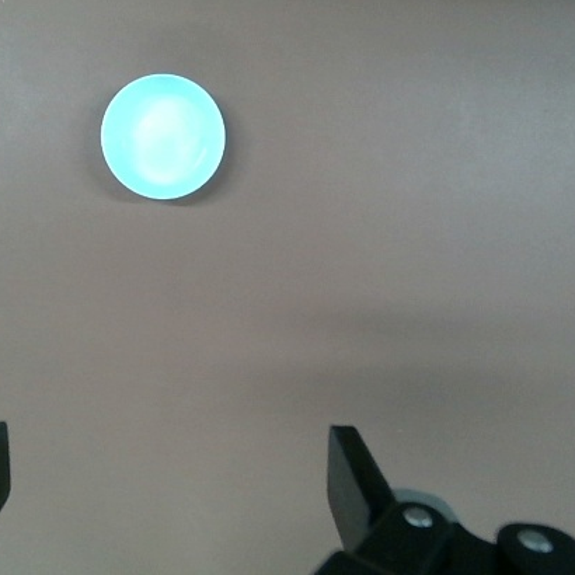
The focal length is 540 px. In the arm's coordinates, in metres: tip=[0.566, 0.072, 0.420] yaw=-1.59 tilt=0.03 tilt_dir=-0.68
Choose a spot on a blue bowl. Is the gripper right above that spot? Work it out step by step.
Blue bowl: pixel (163, 136)
Where the gripper would land: (187, 261)
Error right in the image ~ -0.023 m
Error up in the image ~ 0.132 m
Image right, in the arm's axes = (cos(yaw), sin(yaw)) = (cos(-1.59), sin(-1.59)) = (-0.019, -1.000)
Image up, in the arm's axes = (-sin(yaw), cos(yaw)) = (1.000, -0.019)
Move = error right * image right + error up * image up = -0.023 * (-0.019, -1.000) + 0.132 * (1.000, -0.019) = (0.132, 0.020) m
New position = tip + move = (0.566, 0.072) + (0.132, 0.020) = (0.698, 0.092) m
Length of the move = sqrt(0.132**2 + 0.020**2) = 0.134 m
Lined up (within 0.02 m)? 0.134 >= 0.02, so no
